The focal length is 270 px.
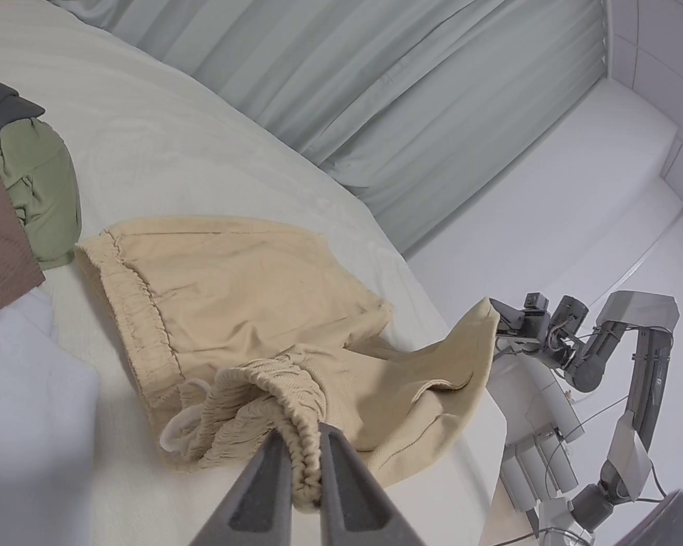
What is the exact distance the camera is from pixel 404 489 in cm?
26.5

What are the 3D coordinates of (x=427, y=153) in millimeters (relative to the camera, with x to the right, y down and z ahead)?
(551, -745, 1629)

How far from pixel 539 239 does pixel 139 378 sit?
245.7cm

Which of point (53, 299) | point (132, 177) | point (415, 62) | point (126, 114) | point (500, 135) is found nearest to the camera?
point (53, 299)

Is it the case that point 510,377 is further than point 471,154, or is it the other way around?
point 510,377

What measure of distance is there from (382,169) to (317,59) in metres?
0.742

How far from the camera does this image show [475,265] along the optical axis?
83.83 inches

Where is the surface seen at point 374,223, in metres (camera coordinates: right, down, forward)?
(0.194, -0.283, 1.555)

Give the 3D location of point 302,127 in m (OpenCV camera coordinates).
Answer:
(-0.171, -0.713, 1.229)

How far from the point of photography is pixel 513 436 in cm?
212.6

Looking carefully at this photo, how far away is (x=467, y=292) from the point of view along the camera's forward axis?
213.5 cm

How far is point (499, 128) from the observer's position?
1671mm

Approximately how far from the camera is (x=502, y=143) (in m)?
1.801

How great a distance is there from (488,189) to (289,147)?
67.24 inches

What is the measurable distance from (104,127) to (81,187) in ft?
0.477

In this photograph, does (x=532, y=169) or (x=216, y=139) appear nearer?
(x=216, y=139)

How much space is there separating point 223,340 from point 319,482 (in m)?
0.154

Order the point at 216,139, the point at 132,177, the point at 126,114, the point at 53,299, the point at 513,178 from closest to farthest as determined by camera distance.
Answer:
the point at 53,299
the point at 132,177
the point at 126,114
the point at 216,139
the point at 513,178

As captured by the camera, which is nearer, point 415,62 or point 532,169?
point 415,62

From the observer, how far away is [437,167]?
177.6 centimetres

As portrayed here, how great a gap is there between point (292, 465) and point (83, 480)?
11.1cm

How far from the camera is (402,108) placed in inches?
51.21

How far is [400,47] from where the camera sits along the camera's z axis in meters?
1.054
